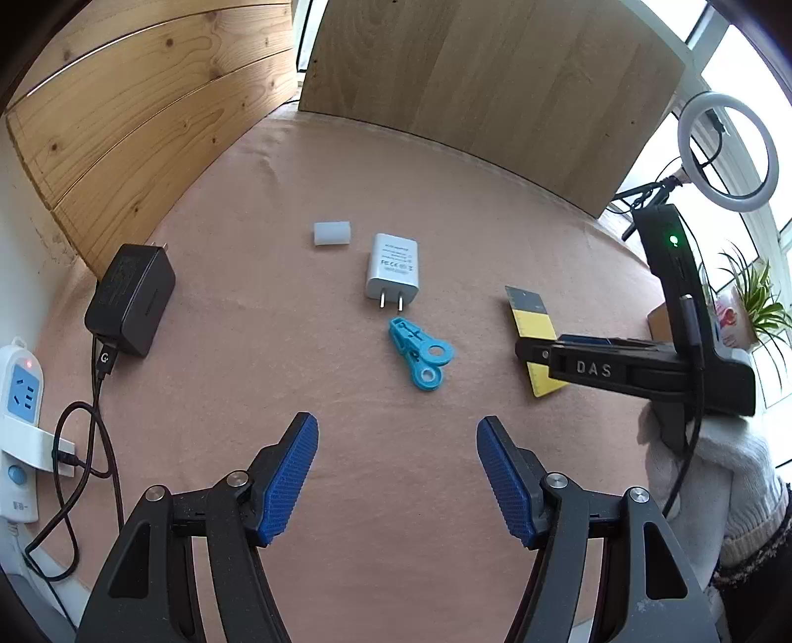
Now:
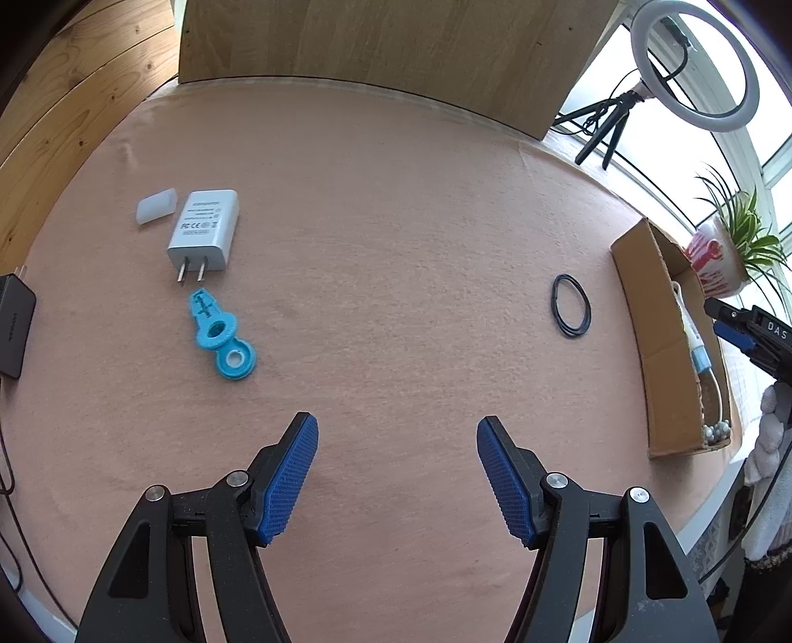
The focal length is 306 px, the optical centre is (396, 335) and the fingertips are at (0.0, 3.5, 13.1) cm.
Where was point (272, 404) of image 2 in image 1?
[455, 410]
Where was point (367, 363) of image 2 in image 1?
[510, 388]
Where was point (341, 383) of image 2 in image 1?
[496, 399]
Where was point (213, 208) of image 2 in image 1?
[404, 253]
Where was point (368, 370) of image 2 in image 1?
[511, 393]
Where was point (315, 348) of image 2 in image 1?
[479, 374]
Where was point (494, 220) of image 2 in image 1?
[575, 293]
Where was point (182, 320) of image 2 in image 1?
[377, 338]
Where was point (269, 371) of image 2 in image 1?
[450, 386]
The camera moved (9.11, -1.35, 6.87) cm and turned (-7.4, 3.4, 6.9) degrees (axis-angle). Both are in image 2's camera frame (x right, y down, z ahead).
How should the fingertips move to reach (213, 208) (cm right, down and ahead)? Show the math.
In image 1: (404, 253)
Lens distortion: too large to triangulate
Depth by eye ≈ 14.8 cm
Right of the camera ≈ -11.0 cm
Down from the camera ≈ -7.7 cm
Offset = (right, down, depth) - fingertips = (-11.0, -7.7, 14.8) - (0.0, 3.5, 13.1) = (-11.0, -11.2, 1.7) cm
Would closing now pinch that exact spot? no
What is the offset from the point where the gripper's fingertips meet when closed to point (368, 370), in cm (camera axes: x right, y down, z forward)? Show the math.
In image 1: (511, 393)
Lens distortion: too large to triangulate
Depth by eye ≈ 15.4 cm
Right of the camera = (x - centre x) * depth / focal length = (368 - 396) * 15.4 / 306 = -1.4 cm
Down from the camera = (y - centre y) * depth / focal length = (370 - 335) * 15.4 / 306 = 1.8 cm
Offset = (right, down, depth) - fingertips = (-1.4, 1.8, 15.4) - (0.0, 3.5, 13.1) = (-1.4, -1.7, 2.3) cm
Would closing now pinch that exact spot? no
